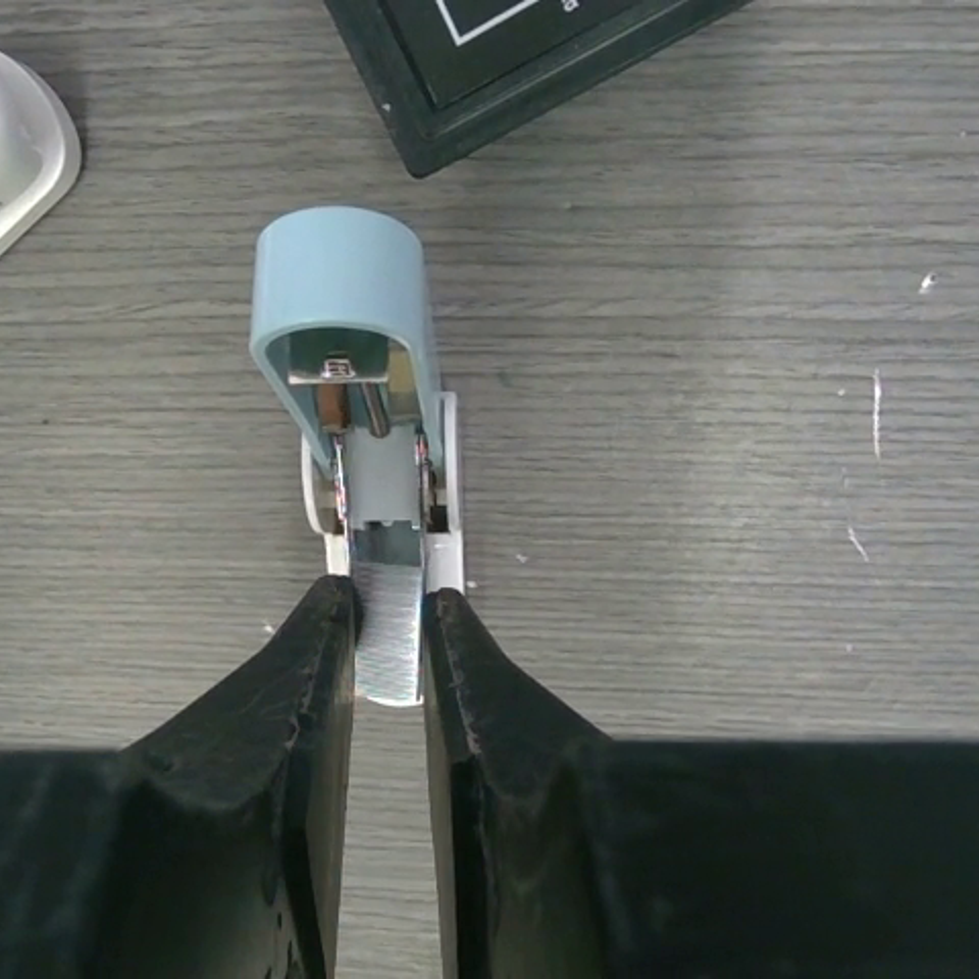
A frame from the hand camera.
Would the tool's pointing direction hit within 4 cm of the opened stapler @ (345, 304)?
no
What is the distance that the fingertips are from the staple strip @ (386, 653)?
Distance from the claw tips to the staple strip @ (386, 653) is estimated at 0.7 in.
